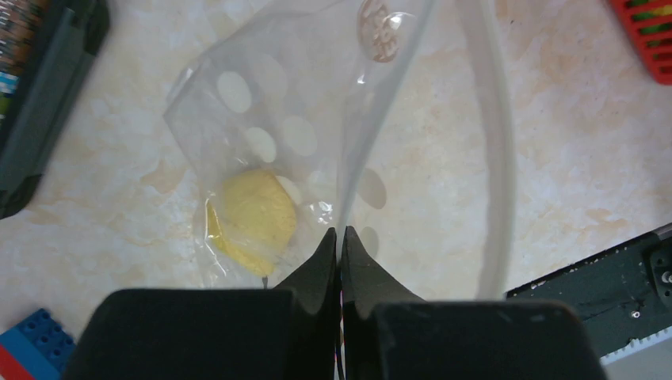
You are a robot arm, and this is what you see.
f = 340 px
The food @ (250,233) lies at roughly 29.4 centimetres from the camera.
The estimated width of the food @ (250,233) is 7.0 centimetres.
